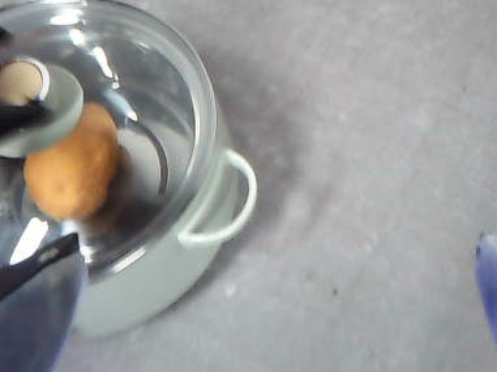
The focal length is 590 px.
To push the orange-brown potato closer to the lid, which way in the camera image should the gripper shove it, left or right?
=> right
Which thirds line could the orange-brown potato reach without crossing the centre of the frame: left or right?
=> left
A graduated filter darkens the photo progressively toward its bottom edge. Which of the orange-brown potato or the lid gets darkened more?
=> the orange-brown potato
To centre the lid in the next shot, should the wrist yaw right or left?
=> left
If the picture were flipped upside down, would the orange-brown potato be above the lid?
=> yes
